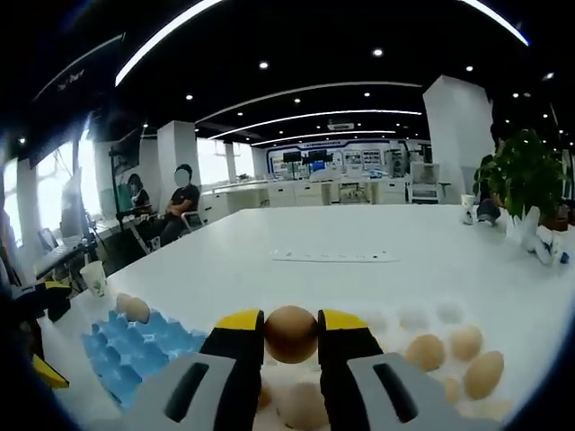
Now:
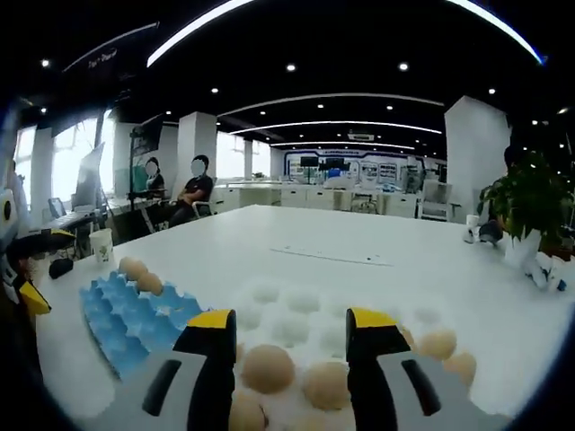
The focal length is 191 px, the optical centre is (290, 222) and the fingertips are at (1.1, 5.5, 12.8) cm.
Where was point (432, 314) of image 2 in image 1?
[454, 312]
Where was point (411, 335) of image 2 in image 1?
[438, 338]
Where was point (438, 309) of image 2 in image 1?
[457, 304]
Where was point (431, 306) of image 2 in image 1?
[449, 302]
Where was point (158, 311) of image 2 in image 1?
[169, 353]
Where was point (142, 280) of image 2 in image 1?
[144, 320]
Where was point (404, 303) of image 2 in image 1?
[422, 303]
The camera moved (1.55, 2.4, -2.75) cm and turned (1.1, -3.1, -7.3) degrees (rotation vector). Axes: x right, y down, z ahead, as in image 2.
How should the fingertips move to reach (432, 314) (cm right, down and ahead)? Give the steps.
In image 1: (454, 312)
Lens distortion: too large to triangulate
Depth ≈ 16.4 cm
Right of the camera ≈ 17.3 cm
Down from the camera ≈ 11.2 cm
Offset = (right, down, depth) − fingertips = (17.3, 11.2, 16.4) − (1.1, 5.5, 12.8) = (16.2, 5.7, 3.6) cm
Between the fingers? no
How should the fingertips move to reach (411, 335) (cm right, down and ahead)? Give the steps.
In image 1: (438, 338)
Lens distortion: too large to triangulate
Depth ≈ 13.9 cm
Right of the camera ≈ 12.3 cm
Down from the camera ≈ 11.4 cm
Offset = (right, down, depth) − fingertips = (12.3, 11.4, 13.9) − (1.1, 5.5, 12.8) = (11.2, 5.9, 1.1) cm
Between the fingers? no
